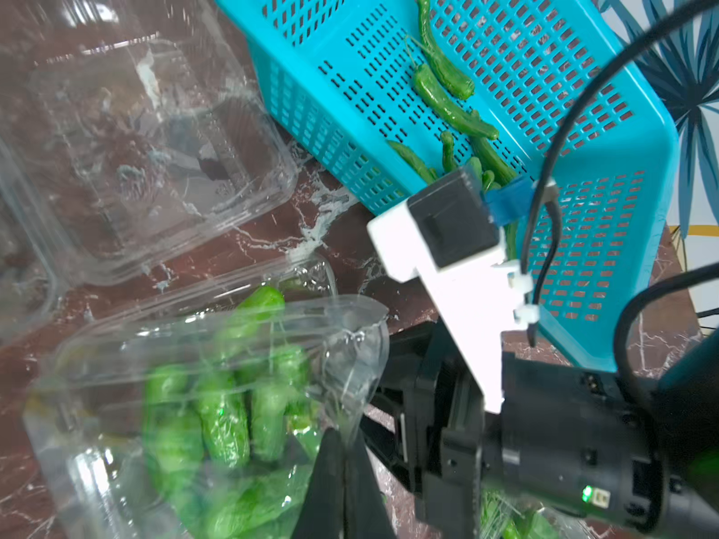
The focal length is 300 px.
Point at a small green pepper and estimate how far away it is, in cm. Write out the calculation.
Location: (460, 120)
Edges: (414, 73), (483, 136)
Span in pixels = √((483 - 414)² + (136 - 73)²) = 93 px
True span ≈ 9.2 cm
Depth = focal length × true span / span in pixels = 300 × 9.2 / 93 = 29.7 cm
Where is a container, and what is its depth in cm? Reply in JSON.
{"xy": [113, 117], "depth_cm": 21.7}
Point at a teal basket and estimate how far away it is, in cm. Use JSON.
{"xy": [331, 55], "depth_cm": 28.3}
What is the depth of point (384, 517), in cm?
6.2
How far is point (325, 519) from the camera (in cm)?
6.1
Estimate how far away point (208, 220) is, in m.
0.230
